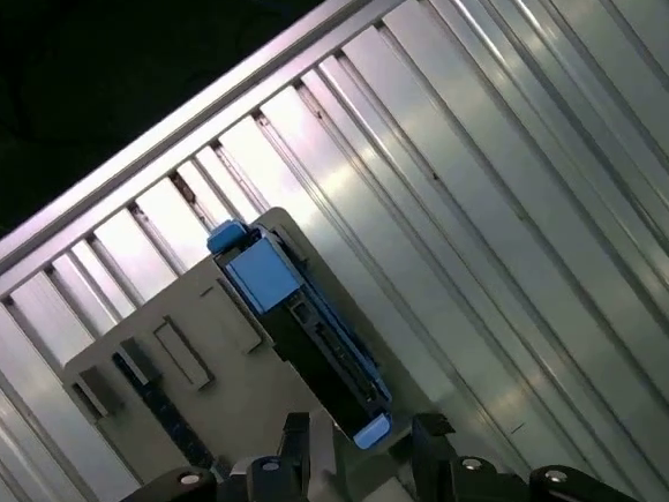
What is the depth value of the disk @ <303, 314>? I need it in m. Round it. Looks like 0.20 m.
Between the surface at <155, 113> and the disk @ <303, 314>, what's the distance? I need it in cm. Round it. I'd say 115 cm.
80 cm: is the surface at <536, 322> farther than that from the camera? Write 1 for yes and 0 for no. 0
